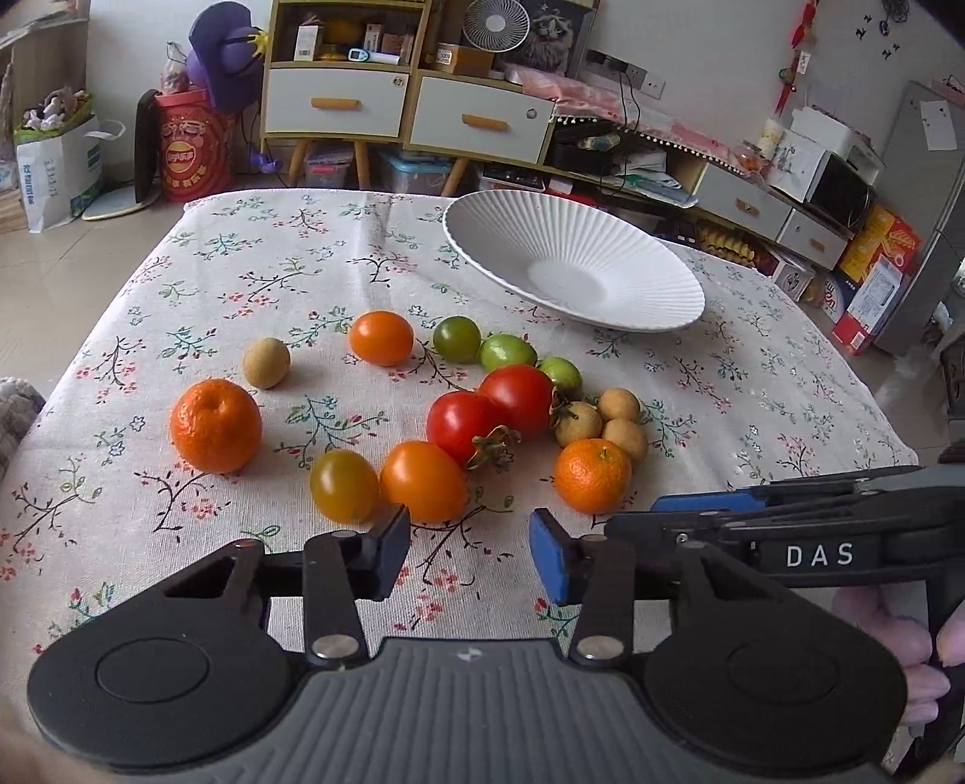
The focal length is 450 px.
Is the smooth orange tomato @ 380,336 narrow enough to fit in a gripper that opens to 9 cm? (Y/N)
Y
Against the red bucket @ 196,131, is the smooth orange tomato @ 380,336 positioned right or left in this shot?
Right
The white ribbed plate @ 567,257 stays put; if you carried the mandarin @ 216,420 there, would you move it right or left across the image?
Right
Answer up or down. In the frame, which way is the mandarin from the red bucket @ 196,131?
Down
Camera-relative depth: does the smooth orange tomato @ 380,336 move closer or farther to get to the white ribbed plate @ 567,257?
Farther
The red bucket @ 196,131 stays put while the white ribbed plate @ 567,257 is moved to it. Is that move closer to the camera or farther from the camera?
Farther
